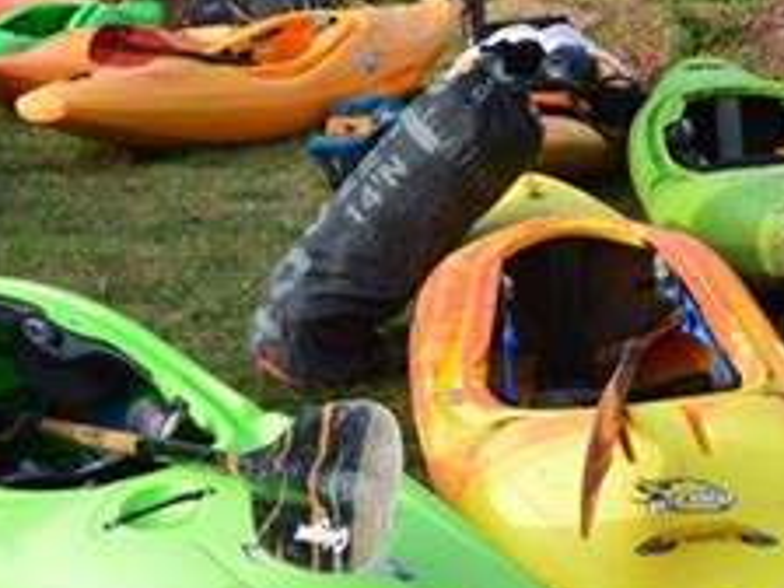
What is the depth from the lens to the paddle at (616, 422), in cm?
313.5
